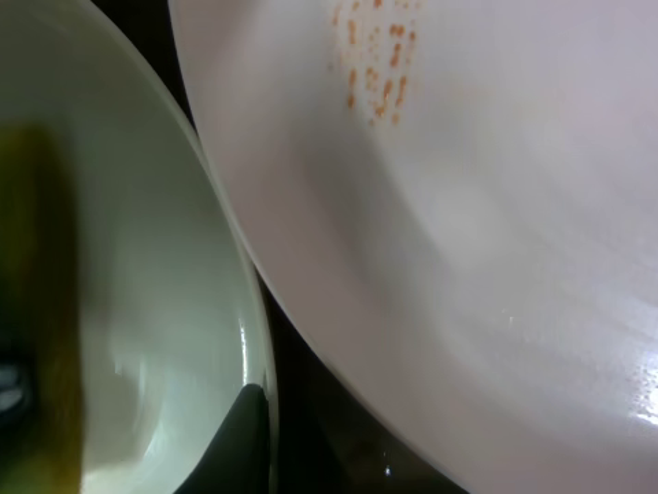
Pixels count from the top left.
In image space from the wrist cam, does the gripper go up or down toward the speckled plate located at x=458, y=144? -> Up.
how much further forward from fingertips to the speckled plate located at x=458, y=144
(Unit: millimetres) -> 10 millimetres.
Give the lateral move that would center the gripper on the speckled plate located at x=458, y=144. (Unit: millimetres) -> 35 millimetres right.
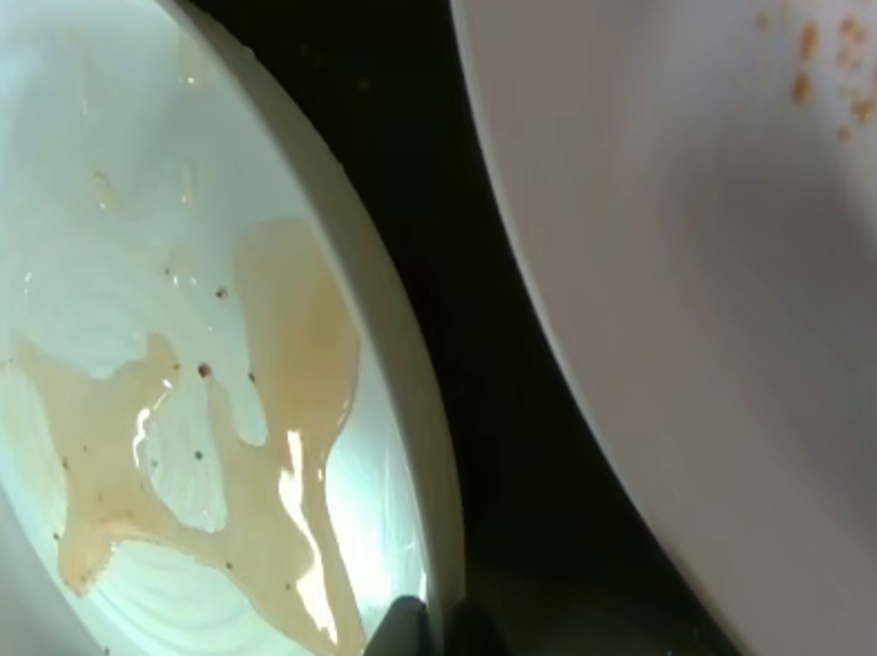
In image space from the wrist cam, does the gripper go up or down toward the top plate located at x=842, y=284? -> Up.
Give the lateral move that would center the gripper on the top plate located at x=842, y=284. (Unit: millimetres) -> 41 millimetres right.
